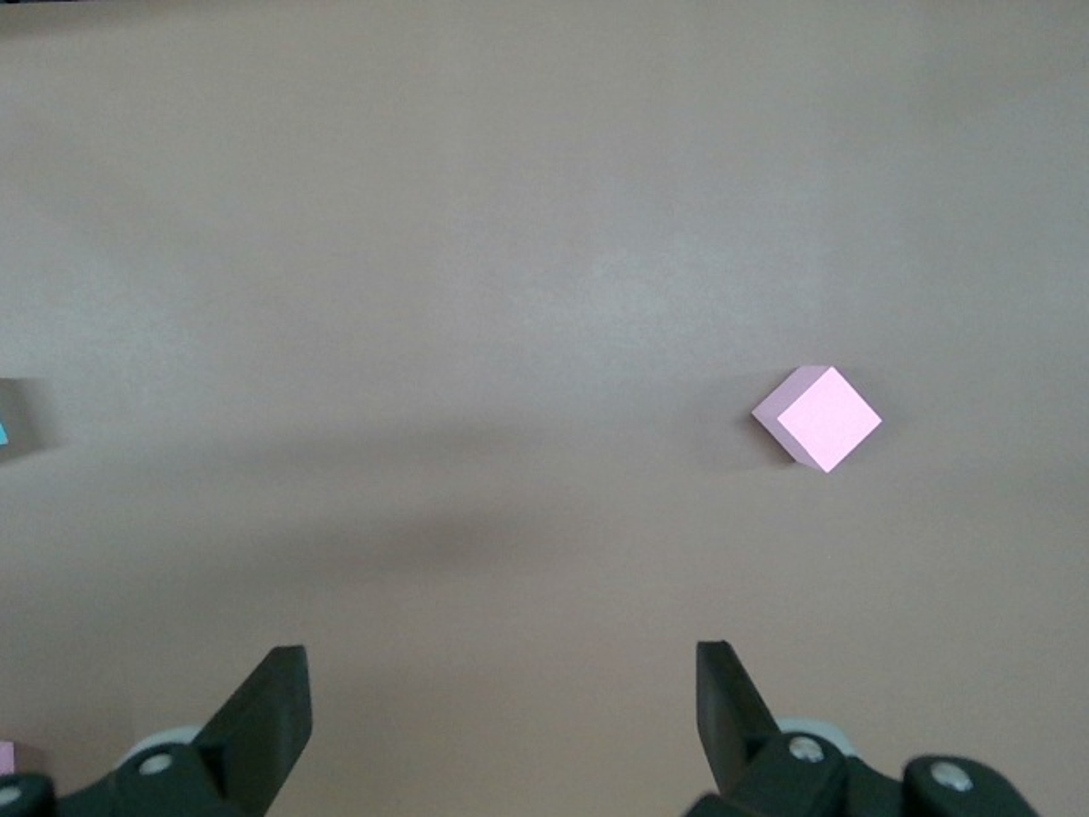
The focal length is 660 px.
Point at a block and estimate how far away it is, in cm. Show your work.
Location: (819, 417)
Edges: (784, 383), (852, 450)
Span in the image = sqrt((852 - 784)**2 + (450 - 383)**2) = 95 px
Physical span ~ 7.5 cm
Distance = focal length * physical span / span in the image = 660 * 7.5 / 95 = 52.1 cm
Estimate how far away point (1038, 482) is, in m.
0.574
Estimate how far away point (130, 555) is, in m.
0.578
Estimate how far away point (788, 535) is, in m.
0.578
